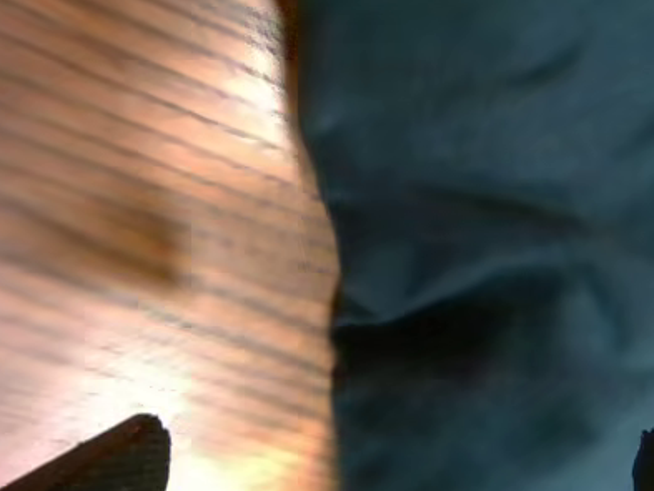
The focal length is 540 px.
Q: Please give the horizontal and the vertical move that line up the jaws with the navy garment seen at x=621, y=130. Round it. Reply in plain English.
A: For the TCP to aim directly at the navy garment, the required in-plane correction is 5 cm right and 5 cm up.
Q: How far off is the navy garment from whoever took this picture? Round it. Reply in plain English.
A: Measured from the camera, the navy garment is 11 cm away.
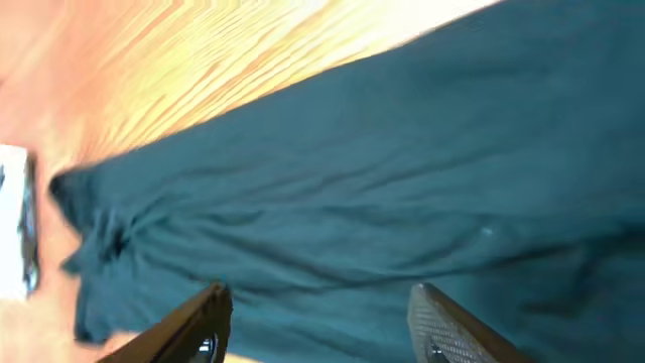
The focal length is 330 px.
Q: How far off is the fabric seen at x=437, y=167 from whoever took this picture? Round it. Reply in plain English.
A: Measured from the camera, the fabric is 19 cm away.
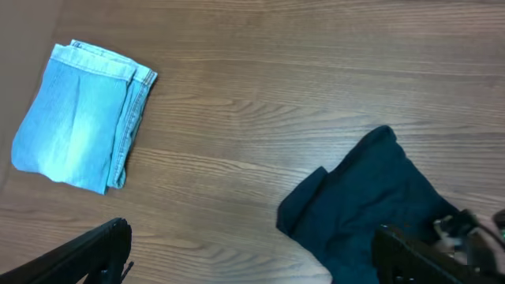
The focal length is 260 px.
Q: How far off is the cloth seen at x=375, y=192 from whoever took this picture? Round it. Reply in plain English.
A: Measured from the camera, the cloth seen at x=375, y=192 is 43 cm away.
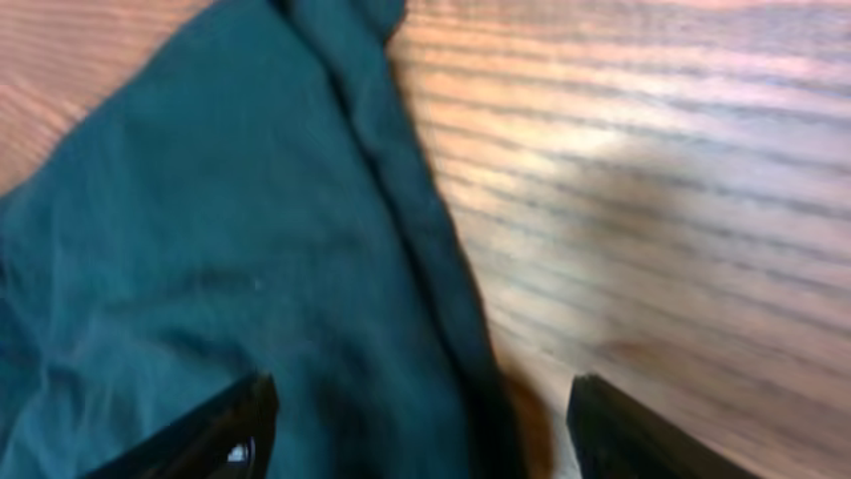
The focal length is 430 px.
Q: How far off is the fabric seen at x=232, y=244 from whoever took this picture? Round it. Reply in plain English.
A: Measured from the camera, the fabric is 14 cm away.
